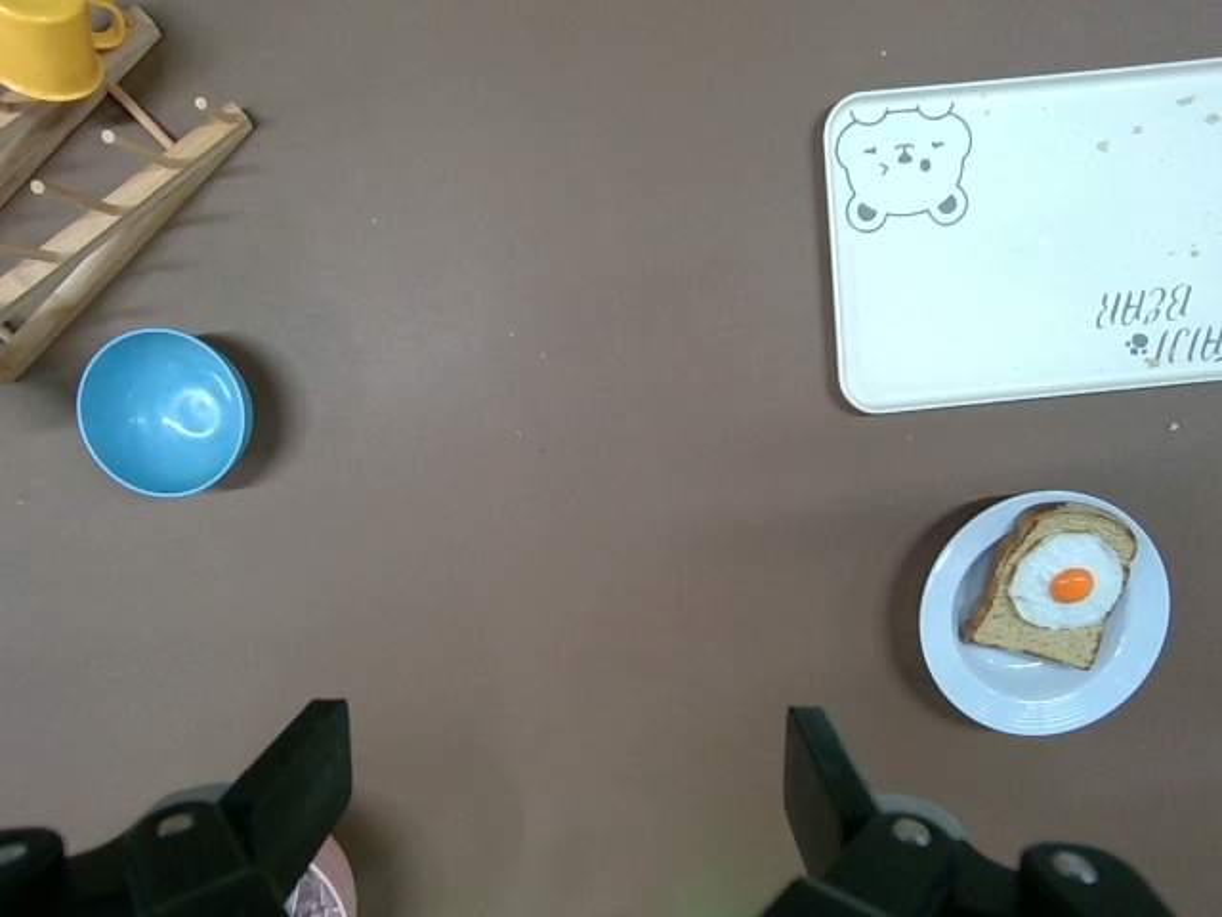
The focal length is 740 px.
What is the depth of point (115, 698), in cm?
67.3
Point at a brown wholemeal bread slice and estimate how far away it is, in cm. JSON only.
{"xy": [995, 621], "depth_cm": 64.1}
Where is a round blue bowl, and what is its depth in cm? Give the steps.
Pixel: (163, 402)
Edge pixels: (100, 350), (224, 474)
Apparent span = sqrt((224 - 100)**2 + (474 - 350)**2) = 175 px
Physical span ~ 13.6 cm
Distance = focal length * physical span / apparent span = 740 * 13.6 / 175 = 57.5 cm
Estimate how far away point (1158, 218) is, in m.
0.631
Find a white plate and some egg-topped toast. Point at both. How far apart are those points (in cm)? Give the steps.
White plate: pixel (1012, 692), depth ~ 65.7 cm
Egg-topped toast: pixel (1058, 574), depth ~ 61.7 cm
Difference in the image plane ~ 11.3 cm
Depth difference = 65.7 - 61.7 = 4.0 cm
Distance = sqrt(difference in the image plane**2 + depth difference**2) = sqrt(11.3**2 + 4.0**2) = 12.0 cm
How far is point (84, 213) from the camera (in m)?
0.631
